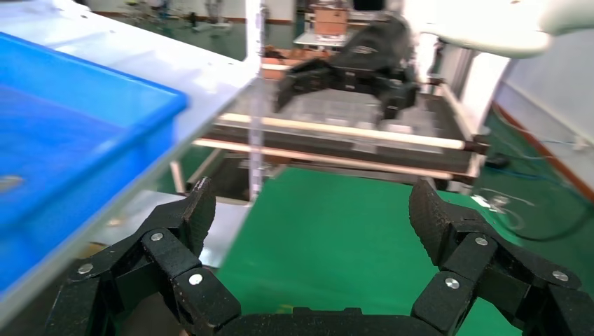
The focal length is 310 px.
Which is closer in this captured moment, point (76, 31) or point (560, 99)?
point (76, 31)

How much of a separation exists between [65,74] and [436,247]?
0.456 metres

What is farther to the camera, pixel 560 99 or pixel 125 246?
pixel 560 99

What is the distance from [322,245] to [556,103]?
292.1 centimetres

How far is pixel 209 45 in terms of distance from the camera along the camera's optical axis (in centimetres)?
398.3

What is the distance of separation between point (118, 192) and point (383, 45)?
1.019 feet

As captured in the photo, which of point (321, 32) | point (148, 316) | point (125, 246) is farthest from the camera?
point (321, 32)

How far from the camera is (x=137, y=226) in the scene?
0.783 metres

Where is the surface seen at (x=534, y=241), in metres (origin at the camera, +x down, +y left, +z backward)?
(0.421, -1.420, -1.808)

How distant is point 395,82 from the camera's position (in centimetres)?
31.0

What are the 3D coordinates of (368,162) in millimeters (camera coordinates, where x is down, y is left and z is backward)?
(-30, -234, -1006)

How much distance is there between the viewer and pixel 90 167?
232 millimetres

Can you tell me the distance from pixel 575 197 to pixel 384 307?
2518 mm

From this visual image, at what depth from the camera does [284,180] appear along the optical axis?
0.793m

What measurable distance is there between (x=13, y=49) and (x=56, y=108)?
8.1cm

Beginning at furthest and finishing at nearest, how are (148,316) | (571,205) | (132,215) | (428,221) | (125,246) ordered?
(571,205) > (132,215) > (148,316) > (428,221) > (125,246)

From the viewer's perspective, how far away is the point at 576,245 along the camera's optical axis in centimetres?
180.2

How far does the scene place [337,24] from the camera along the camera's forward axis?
3.156 m

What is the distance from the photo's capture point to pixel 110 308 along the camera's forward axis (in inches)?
3.65

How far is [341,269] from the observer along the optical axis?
568 mm

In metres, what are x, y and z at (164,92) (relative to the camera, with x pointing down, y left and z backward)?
(-0.093, 0.155, -0.355)

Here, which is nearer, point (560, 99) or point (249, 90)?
point (249, 90)

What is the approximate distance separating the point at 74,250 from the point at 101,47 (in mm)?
483
